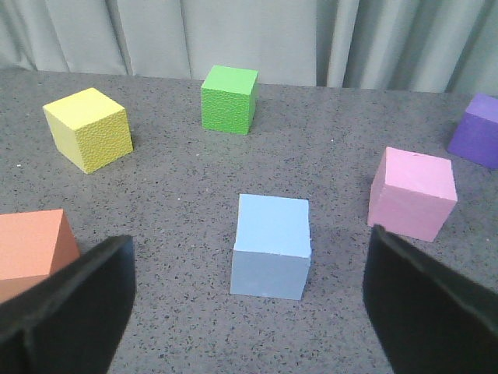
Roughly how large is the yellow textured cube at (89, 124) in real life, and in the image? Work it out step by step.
Real size ≈ 8.7 cm
Edges: (77, 92), (105, 165)
Size in pixels = sqrt((105 - 77)^2 + (165 - 92)^2) = 78 px
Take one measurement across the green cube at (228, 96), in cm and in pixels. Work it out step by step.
Real size ≈ 8.1 cm
Edges: (224, 130), (232, 68)
Size in pixels = sqrt((232 - 224)^2 + (130 - 68)^2) = 63 px
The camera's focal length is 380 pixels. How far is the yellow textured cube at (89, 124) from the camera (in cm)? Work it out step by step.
Distance = focal length * real size / size in pixels = 380 * 8.7 / 78 = 42.4 cm
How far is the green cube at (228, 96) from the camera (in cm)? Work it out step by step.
Distance = focal length * real size / size in pixels = 380 * 8.1 / 63 = 48.9 cm
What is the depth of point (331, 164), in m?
0.459
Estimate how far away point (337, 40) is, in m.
0.564
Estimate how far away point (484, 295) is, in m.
0.072
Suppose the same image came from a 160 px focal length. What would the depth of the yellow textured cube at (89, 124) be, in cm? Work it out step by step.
Distance = focal length * real size / size in pixels = 160 * 8.7 / 78 = 17.8 cm
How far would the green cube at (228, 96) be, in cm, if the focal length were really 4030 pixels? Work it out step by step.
Distance = focal length * real size / size in pixels = 4030 * 8.1 / 63 = 518.1 cm
